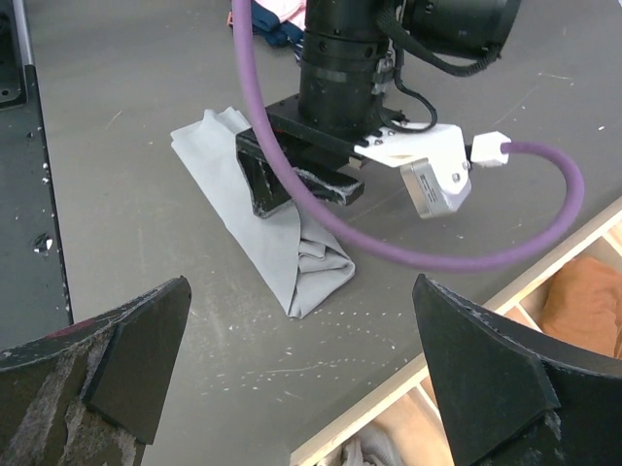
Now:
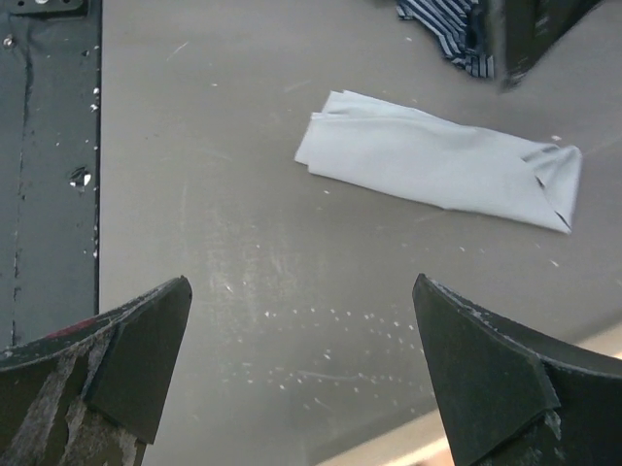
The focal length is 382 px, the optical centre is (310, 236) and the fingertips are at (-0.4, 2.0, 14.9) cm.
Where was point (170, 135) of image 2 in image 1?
[119, 191]
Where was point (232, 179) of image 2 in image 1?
[181, 219]
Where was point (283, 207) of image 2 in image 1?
[228, 235]
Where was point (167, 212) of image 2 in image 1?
[128, 257]
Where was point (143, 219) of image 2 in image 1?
[107, 268]
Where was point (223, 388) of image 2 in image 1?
[203, 401]
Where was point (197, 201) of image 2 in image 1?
[153, 244]
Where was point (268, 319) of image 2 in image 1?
[233, 332]
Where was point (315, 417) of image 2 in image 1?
[288, 408]
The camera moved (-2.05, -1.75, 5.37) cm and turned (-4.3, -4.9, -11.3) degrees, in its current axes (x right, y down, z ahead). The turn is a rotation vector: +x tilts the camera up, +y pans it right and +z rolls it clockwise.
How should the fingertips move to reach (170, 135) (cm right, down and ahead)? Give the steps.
In image 1: (119, 191)
Lens distortion: small
Without the rotation = (119, 191) rotated by (4.3, 4.9, 11.3) degrees = (170, 131)
Shift in y = 131 - 135 = -4 px, too small to triangulate
Depth ≈ 33.1 cm
Right of the camera = (x - centre x) · depth / focal length = (170 - 310) · 33.1 / 382 = -12.1 cm
Down from the camera = (y - centre y) · depth / focal length = (135 - 236) · 33.1 / 382 = -8.8 cm
From the fingertips = (right, down, depth) - fingertips = (-12.1, -8.8, 33.1) - (-0.4, 2.0, 14.9) = (-11.7, -10.8, 18.2) cm
If I closed now, would that point be between the fingertips? no
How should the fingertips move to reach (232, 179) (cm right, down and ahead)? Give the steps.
In image 1: (181, 219)
Lens distortion: small
Without the rotation = (181, 219) rotated by (4.3, 4.9, 11.3) degrees = (224, 170)
Shift in y = 170 - 179 = -9 px, too small to triangulate
Depth ≈ 32.4 cm
Right of the camera = (x - centre x) · depth / focal length = (232 - 310) · 32.4 / 382 = -6.6 cm
Down from the camera = (y - centre y) · depth / focal length = (179 - 236) · 32.4 / 382 = -4.8 cm
From the fingertips = (right, down, depth) - fingertips = (-6.6, -4.8, 32.4) - (-0.4, 2.0, 14.9) = (-6.2, -6.8, 17.5) cm
If I closed now, would that point be between the fingertips? no
